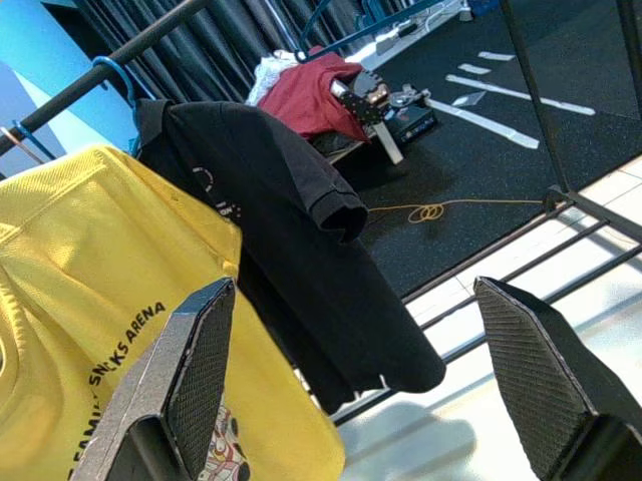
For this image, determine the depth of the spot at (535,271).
104.9 cm
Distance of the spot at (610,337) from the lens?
83.6 cm
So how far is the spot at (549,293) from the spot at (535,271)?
8.4 cm
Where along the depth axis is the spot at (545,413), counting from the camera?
8.2 cm
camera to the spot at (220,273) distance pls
47.6 cm
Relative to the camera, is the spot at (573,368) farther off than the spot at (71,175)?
no
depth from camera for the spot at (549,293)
98.0 cm
